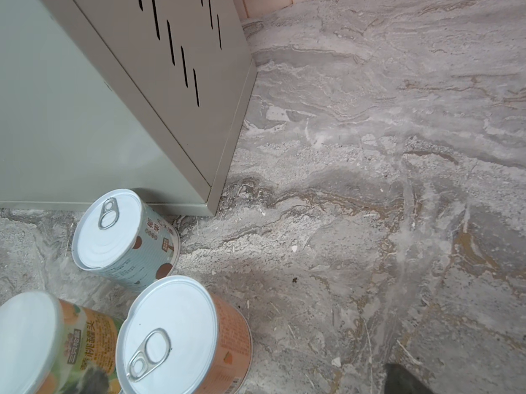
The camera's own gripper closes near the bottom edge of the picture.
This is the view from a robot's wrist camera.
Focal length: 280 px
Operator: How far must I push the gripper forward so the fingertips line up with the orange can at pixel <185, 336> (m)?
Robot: 0.066 m
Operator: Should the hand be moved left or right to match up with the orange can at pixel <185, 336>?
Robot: Left
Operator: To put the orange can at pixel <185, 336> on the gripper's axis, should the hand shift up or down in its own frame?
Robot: Down
